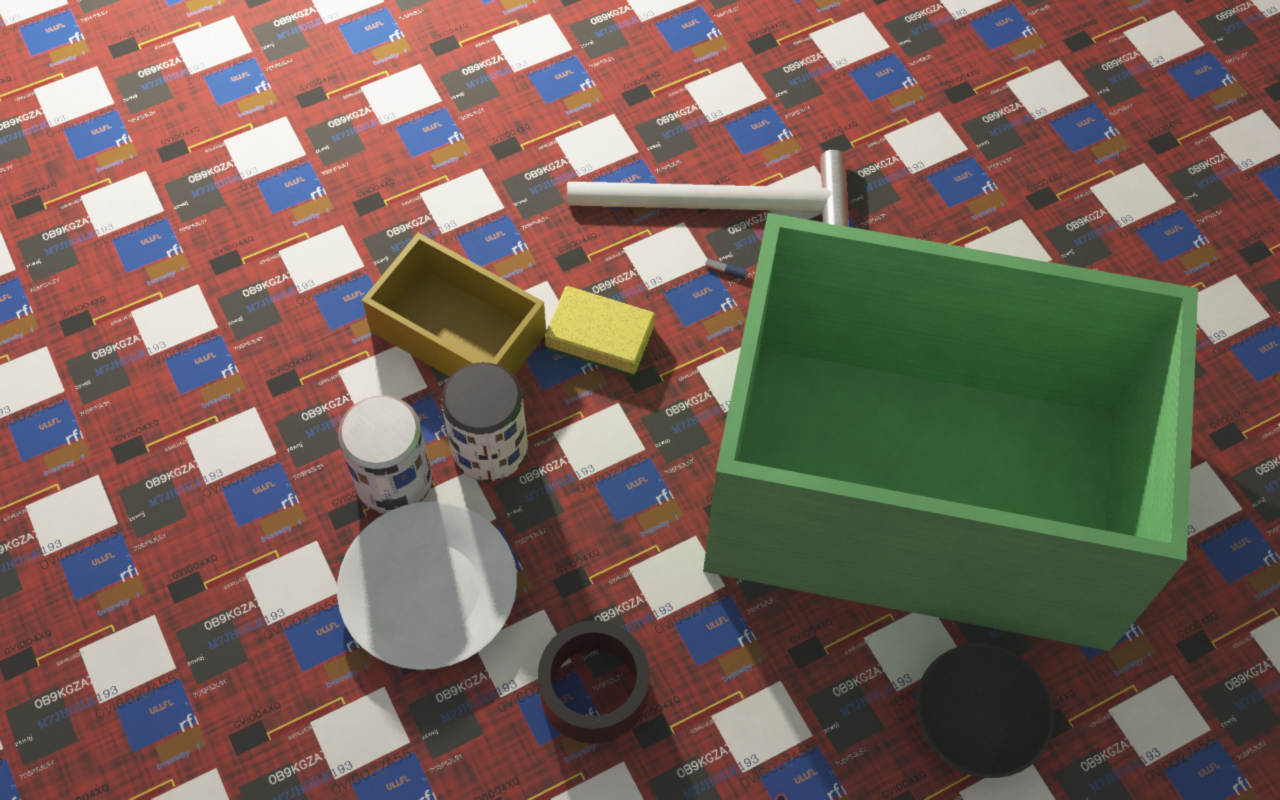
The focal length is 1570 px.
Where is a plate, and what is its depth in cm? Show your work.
Position in the image: (426, 585)
Edges: (364, 648), (489, 522)
Apparent size = sqrt((489 - 364)^2 + (648 - 522)^2) = 177 px
True size ≈ 16.2 cm
Depth = focal length * true size / apparent size = 1570 * 16.2 / 177 = 143.7 cm
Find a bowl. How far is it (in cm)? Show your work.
Position in the image: (984, 710)
Edges: (916, 711), (1053, 711)
Apparent size = 1053 - 916 = 137 px
True size ≈ 12.0 cm
Depth = focal length * true size / apparent size = 1570 * 12.0 / 137 = 137.5 cm
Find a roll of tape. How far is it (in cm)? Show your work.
Position in the image: (583, 642)
Edges: (594, 621), (594, 743)
Apparent size = 743 - 621 = 122 px
True size ≈ 10.6 cm
Depth = focal length * true size / apparent size = 1570 * 10.6 / 122 = 136.4 cm
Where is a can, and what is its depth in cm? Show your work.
Position in the image: (385, 453)
Edges: (347, 465), (423, 439)
Apparent size = sqrt((423 - 347)^2 + (465 - 439)^2) = 80 px
True size ≈ 7.1 cm
Depth = focal length * true size / apparent size = 1570 * 7.1 / 80 = 139.3 cm
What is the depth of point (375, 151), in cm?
169.9
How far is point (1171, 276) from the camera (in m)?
1.64
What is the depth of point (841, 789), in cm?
138.3
